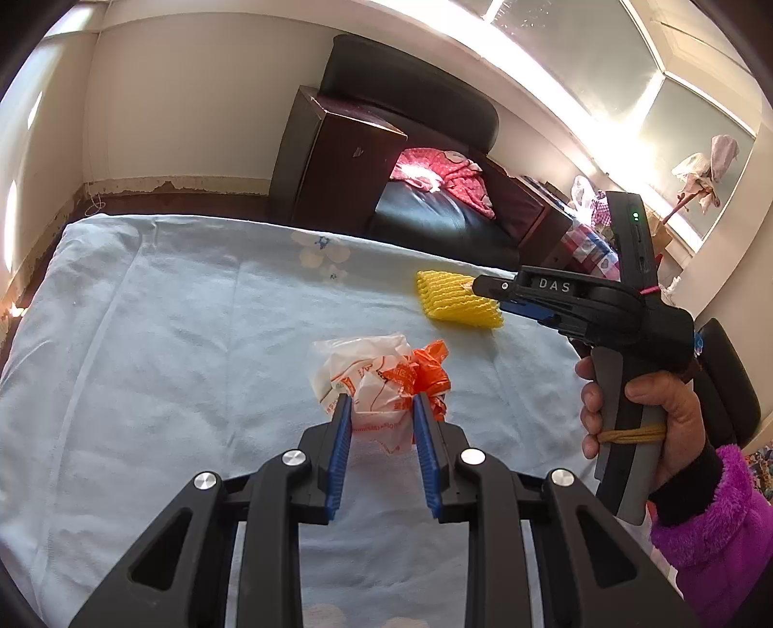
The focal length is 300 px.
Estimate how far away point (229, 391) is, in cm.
14.0
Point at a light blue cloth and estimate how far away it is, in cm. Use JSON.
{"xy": [159, 356], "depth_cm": 13.2}
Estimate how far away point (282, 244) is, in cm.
21.5
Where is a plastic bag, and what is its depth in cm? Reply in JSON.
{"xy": [382, 374], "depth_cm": 12.6}
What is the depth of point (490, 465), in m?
0.07
